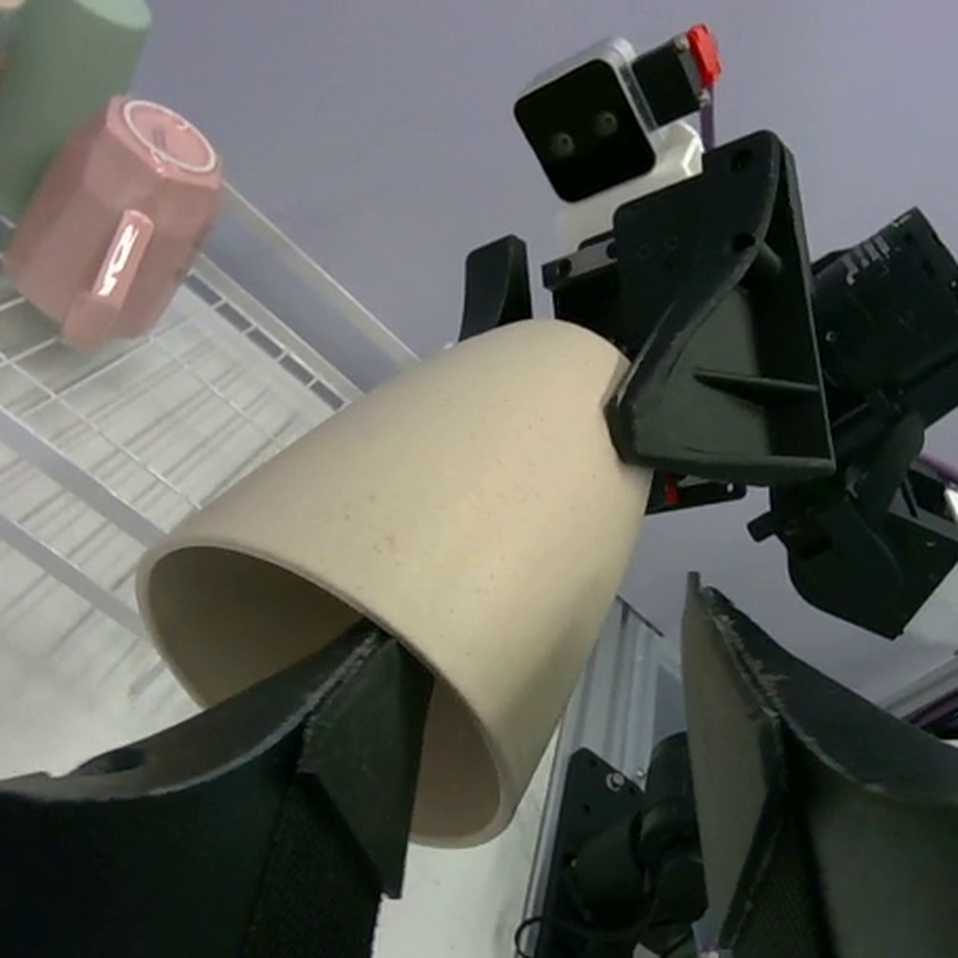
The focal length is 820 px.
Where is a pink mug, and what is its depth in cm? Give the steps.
Pixel: (118, 215)
Endpoints: (60, 322), (177, 113)
Span in pixels = √((177 - 60)² + (322 - 113)²) = 240 px
Actual span ≈ 12.8 cm
Depth = focal length · actual span / span in pixels = 820 · 12.8 / 240 = 43.7 cm
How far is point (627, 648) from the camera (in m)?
0.748
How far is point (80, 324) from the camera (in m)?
0.412
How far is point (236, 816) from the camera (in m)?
0.074
